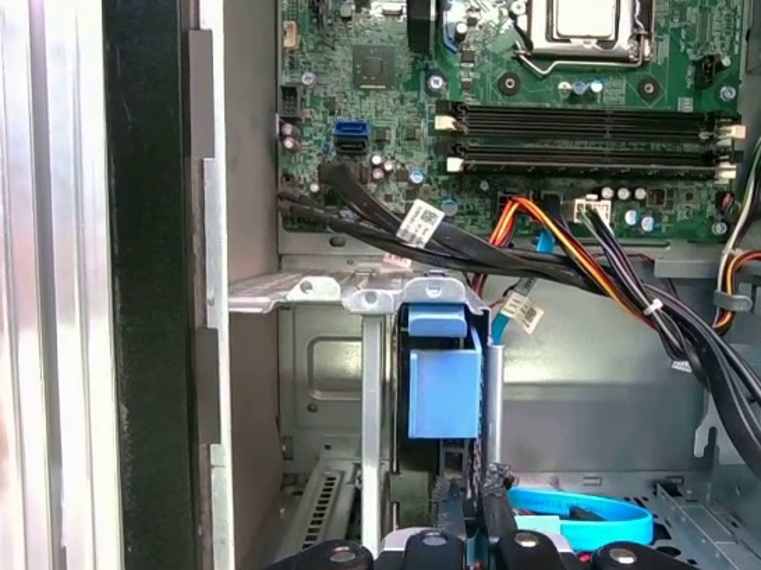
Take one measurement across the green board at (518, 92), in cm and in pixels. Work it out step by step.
Real size: about 22.5 cm
Endpoints: (297, 92), (721, 92)
Size in pixels = 721 - 297 = 424 px
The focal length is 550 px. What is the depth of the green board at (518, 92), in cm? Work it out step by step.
Depth = focal length * real size / size in pixels = 550 * 22.5 / 424 = 29.2 cm
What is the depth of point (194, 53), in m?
0.137
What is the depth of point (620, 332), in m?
0.324
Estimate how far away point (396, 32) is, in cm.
28.5
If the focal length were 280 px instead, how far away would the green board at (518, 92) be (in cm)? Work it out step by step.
Depth = focal length * real size / size in pixels = 280 * 22.5 / 424 = 14.9 cm
